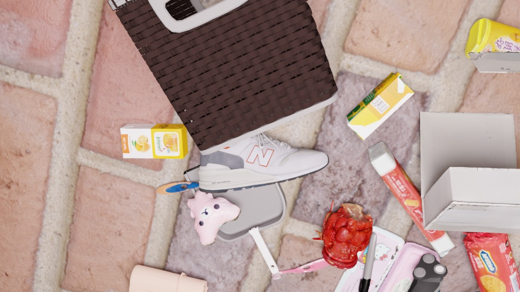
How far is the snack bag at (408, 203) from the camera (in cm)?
85.4
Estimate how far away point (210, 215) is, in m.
0.865
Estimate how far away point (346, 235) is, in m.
0.837
